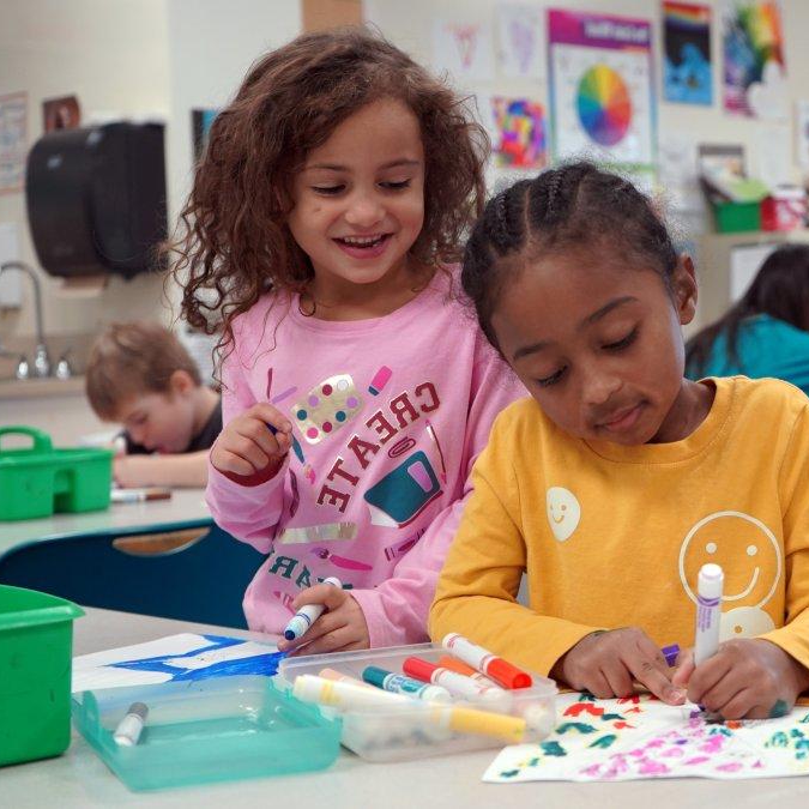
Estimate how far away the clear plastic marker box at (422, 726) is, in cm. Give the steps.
Edges: (277, 672), (554, 725)
Real size ≈ 18.6 cm
Size in the image = √((554 - 277)² + (725 - 672)²) = 282 px
Focal length ≈ 1450 px
Distance = focal length · real size / size in the image = 1450 · 18.6 / 282 = 95.6 cm
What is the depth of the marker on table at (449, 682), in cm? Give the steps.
Edges: (401, 664), (505, 700)
Real size ≈ 7.7 cm
Size in the image = √((505 - 401)² + (700 - 664)²) = 110 px
Distance = focal length · real size / size in the image = 1450 · 7.7 / 110 = 101.5 cm
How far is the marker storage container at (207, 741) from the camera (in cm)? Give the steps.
Edges: (89, 746), (338, 721)
Real size ≈ 16.9 cm
Size in the image = √((338 - 89)² + (746 - 721)²) = 250 px
Distance = focal length · real size / size in the image = 1450 · 16.9 / 250 = 98.0 cm
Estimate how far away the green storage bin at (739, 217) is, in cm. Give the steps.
Edges: (712, 217), (761, 217)
Real size ≈ 22.0 cm
Size in the image = 761 - 712 = 49 px
Distance = focal length · real size / size in the image = 1450 · 22.0 / 49 = 651.0 cm
